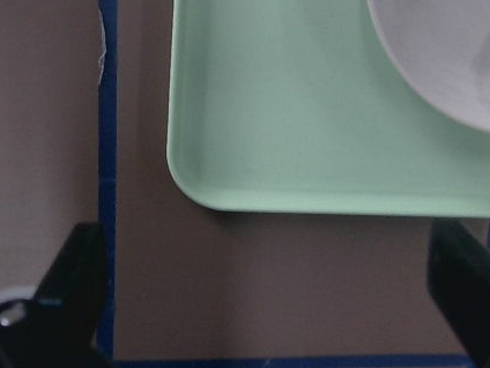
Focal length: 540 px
How far laterally do the gripper fingers have to travel to be aligned with the tray located at (x=295, y=117), in mm?

right by 24

What is the depth value of the tray located at (x=295, y=117), in mm? Digits only.

305

